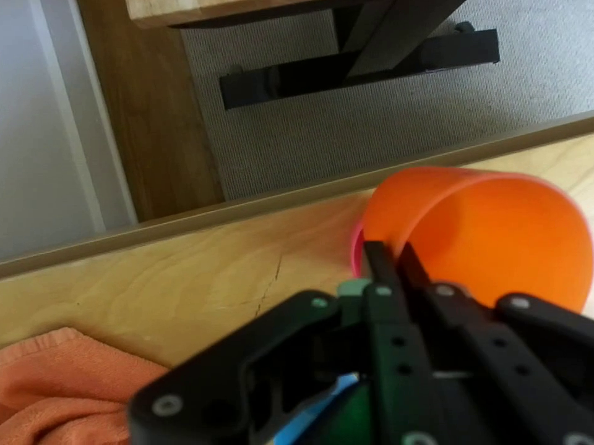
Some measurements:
Operator: farther from camera: the spot at (57,35) or the spot at (463,246)?
Robot: The spot at (57,35)
Operator: Estimate how far the spot at (57,35) lies from the orange cup located at (498,240) in the physical scene.
Robot: 42 in
Operator: Estimate the distance between the camera and the orange cup located at (498,240).
Robot: 9 in
